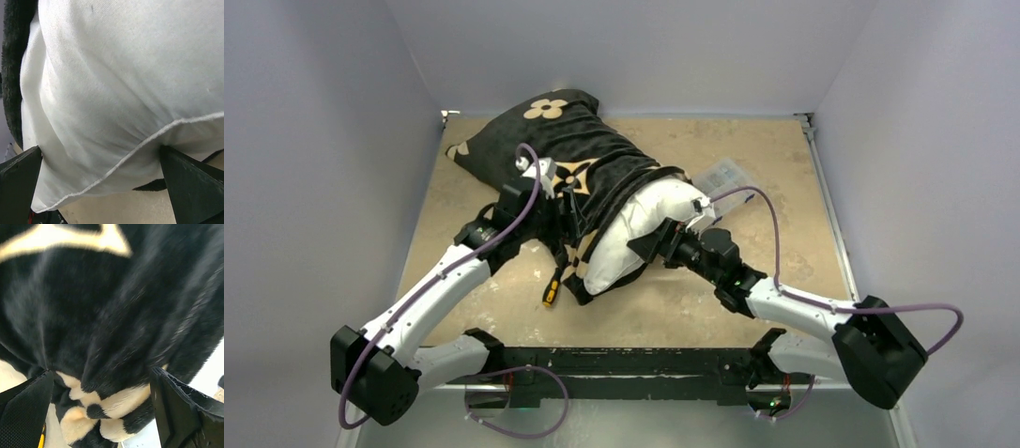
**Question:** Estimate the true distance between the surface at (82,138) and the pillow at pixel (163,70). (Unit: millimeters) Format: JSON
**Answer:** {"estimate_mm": 60}

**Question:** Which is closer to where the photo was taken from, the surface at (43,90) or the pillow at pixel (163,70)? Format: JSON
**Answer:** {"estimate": "pillow at pixel (163,70)"}

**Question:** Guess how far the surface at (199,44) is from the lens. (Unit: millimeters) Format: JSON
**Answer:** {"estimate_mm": 83}

